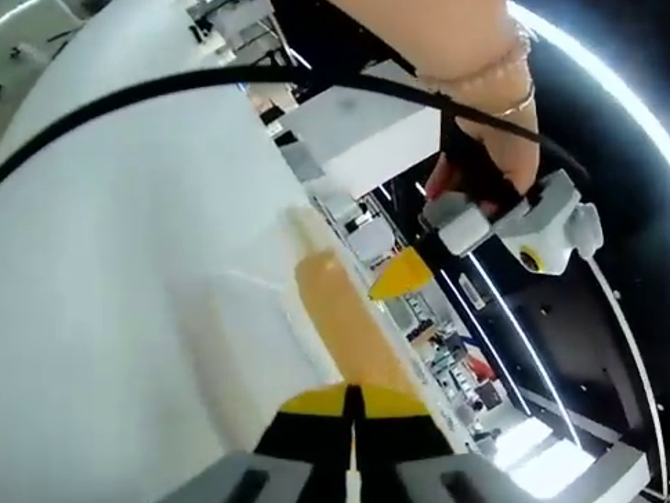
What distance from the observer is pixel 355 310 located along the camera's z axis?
134mm

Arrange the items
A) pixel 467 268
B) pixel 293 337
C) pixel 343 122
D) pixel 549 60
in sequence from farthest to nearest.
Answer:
pixel 467 268
pixel 343 122
pixel 549 60
pixel 293 337

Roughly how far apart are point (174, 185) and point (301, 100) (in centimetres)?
385.4

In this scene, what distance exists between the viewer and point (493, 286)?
14.520 feet

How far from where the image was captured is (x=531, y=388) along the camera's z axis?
4.386m

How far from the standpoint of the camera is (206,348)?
0.128 m

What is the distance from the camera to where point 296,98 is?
3.520 m

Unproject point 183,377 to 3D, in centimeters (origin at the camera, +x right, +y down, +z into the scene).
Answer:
(-6.4, 5.2, 10.1)

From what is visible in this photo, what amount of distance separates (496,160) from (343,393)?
18.1 cm

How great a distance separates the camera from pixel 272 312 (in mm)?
234

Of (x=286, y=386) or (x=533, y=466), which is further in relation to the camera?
(x=533, y=466)

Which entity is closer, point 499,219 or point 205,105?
point 499,219

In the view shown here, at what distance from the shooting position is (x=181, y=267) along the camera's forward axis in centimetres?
14.8

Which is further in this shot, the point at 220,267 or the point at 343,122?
the point at 343,122

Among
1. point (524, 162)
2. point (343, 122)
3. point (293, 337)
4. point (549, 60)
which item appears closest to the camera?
point (524, 162)

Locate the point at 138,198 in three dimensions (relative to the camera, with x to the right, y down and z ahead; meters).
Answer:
(-0.113, -0.031, 0.138)

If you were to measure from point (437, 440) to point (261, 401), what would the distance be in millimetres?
106

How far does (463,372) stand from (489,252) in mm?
2326

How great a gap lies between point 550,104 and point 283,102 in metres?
3.174

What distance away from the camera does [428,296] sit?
5.338m

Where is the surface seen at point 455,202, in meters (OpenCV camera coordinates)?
(0.086, -0.036, 0.194)

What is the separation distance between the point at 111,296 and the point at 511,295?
4929mm

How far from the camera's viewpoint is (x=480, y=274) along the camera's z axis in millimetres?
4730
